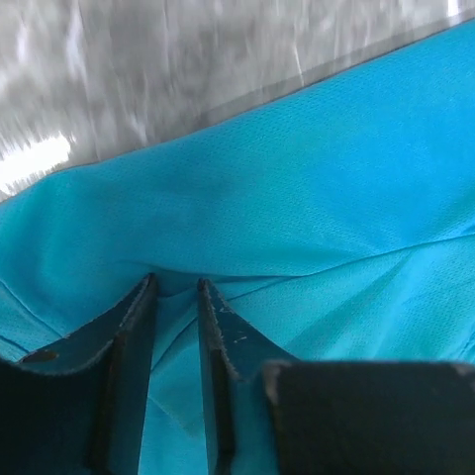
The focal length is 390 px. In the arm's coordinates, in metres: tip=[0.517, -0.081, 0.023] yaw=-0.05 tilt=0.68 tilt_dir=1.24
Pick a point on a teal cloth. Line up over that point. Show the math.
Teal cloth: pixel (343, 210)
Going straight down, the gripper lands at: (176, 286)
Error right in the picture ≈ 0.066 m
Error up in the picture ≈ 0.028 m
Picture right, in the arm's axes = (cos(yaw), sin(yaw)) = (cos(-0.05), sin(-0.05)) = (0.999, -0.050)
Picture up, in the arm's axes = (-sin(yaw), cos(yaw)) = (0.050, 0.999)
Move = error right · picture right + error up · picture up = 0.066 · (0.999, -0.050) + 0.028 · (0.050, 0.999) = (0.067, 0.025) m
Target = tip + move = (0.517, -0.081) + (0.067, 0.025) = (0.584, -0.056) m
Distance to move = √(0.067² + 0.025²) = 0.072 m
Lined up already (within 0.02 m)? 0.072 ≥ 0.02, so no
